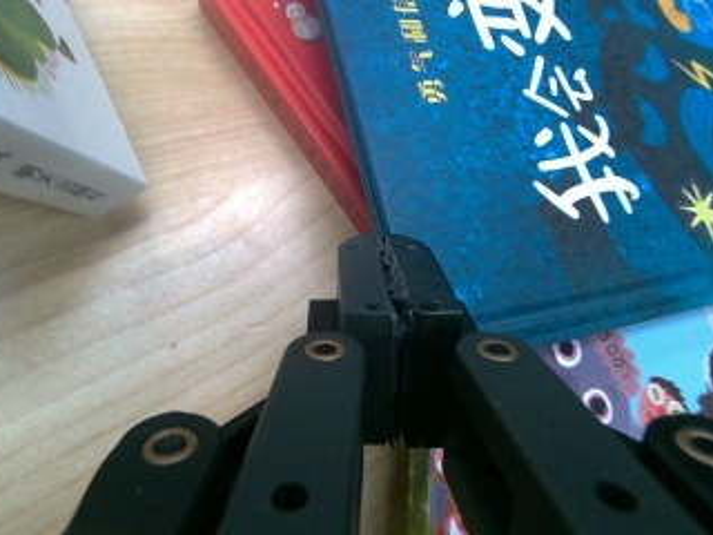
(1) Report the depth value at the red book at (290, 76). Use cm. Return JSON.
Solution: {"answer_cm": 13.4}
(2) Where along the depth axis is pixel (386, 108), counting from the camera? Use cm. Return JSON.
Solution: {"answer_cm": 12.6}
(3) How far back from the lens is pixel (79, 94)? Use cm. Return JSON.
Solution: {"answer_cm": 9.8}
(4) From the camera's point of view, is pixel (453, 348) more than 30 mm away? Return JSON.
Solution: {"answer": true}
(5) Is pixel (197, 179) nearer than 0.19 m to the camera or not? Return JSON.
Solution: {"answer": true}
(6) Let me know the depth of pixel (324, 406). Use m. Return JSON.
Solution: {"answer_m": 0.061}
